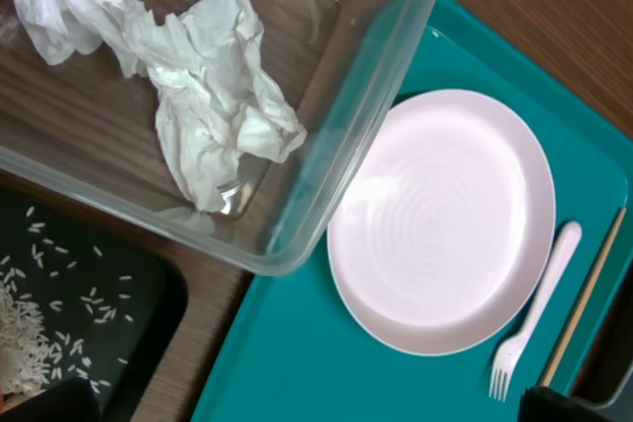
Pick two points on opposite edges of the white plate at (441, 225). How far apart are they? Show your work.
True size ≈ 18.9 cm
Opposite edges: (385, 342), (510, 109)
Size in pixels = sqrt((510 - 385)^2 + (342 - 109)^2) = 264 px
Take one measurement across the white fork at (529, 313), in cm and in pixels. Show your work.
True size ≈ 15.8 cm
Opposite edges: (491, 395), (573, 223)
Size in pixels = sqrt((573 - 491)^2 + (395 - 223)^2) = 191 px
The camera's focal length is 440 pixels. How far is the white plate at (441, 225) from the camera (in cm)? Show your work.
Distance from the camera = focal length * true size / size in pixels = 440 * 18.9 / 264 = 31.5 cm
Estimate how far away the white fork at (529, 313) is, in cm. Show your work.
Distance from the camera = focal length * true size / size in pixels = 440 * 15.8 / 191 = 36.4 cm
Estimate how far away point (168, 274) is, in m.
0.27
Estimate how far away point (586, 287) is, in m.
0.39
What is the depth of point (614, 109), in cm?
37.2
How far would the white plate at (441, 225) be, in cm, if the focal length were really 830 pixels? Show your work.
Distance from the camera = focal length * true size / size in pixels = 830 * 18.9 / 264 = 59.4 cm
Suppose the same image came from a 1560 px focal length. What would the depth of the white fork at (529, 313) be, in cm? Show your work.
Distance from the camera = focal length * true size / size in pixels = 1560 * 15.8 / 191 = 129.0 cm
